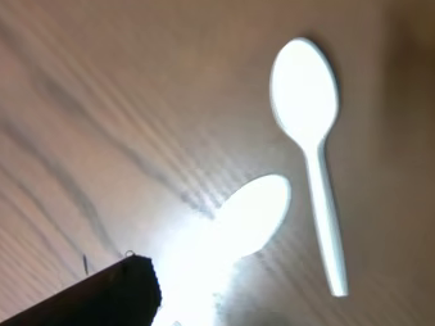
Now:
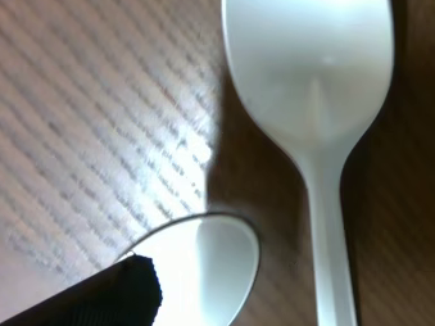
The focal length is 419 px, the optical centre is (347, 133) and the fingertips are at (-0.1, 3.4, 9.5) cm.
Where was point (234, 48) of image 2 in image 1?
[273, 101]
